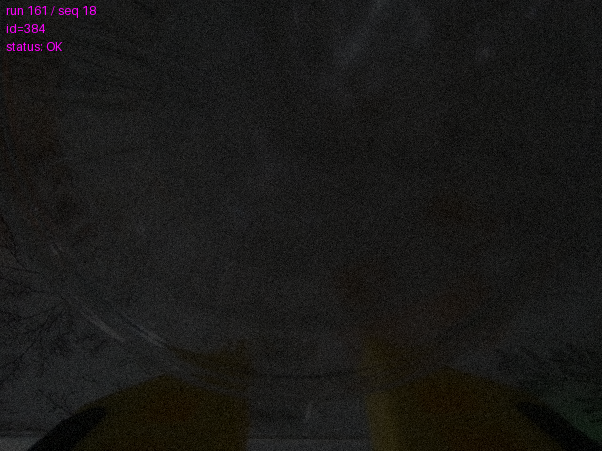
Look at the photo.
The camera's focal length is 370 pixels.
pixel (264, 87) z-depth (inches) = 5.4
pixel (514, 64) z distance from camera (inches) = 5.4
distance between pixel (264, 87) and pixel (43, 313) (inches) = 5.0
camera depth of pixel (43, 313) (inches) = 5.9
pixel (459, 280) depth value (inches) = 5.8
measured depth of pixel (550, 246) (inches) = 5.9
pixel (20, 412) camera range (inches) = 6.2
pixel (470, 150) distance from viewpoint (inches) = 5.6
